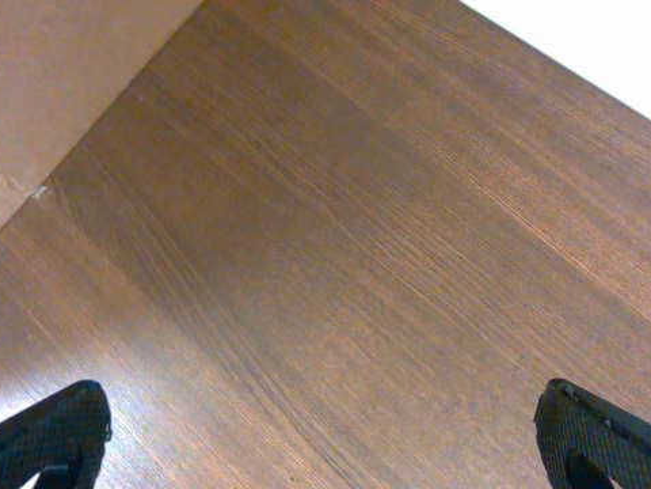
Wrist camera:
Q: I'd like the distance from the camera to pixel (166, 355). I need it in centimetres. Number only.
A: 42.0
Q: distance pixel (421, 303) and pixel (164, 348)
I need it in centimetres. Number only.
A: 24.6
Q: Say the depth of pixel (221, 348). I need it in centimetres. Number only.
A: 41.3
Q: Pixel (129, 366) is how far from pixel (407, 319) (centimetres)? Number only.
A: 26.9
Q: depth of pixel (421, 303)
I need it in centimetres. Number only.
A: 39.3
